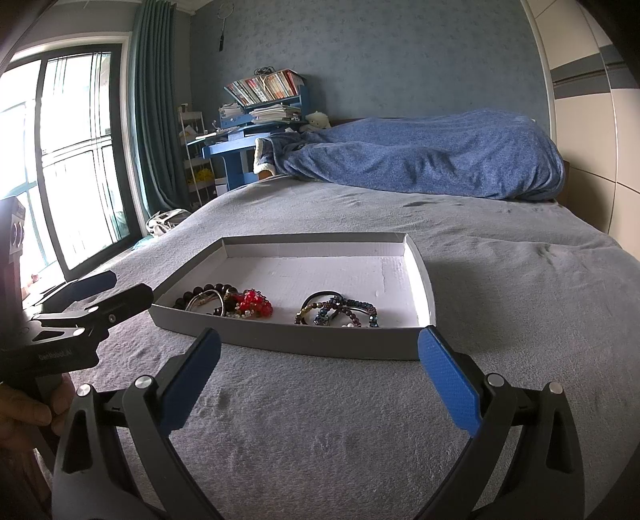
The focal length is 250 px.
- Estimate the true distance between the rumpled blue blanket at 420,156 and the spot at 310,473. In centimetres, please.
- 100.5cm
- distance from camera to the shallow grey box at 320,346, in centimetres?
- 18.7cm
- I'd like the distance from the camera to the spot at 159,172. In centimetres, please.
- 163.0cm
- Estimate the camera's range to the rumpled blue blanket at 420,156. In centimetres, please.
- 84.5cm
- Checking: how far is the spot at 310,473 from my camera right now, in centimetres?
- 10.5cm
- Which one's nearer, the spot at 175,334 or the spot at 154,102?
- the spot at 175,334
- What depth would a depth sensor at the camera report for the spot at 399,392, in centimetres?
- 15.3cm
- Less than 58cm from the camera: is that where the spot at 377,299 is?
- yes
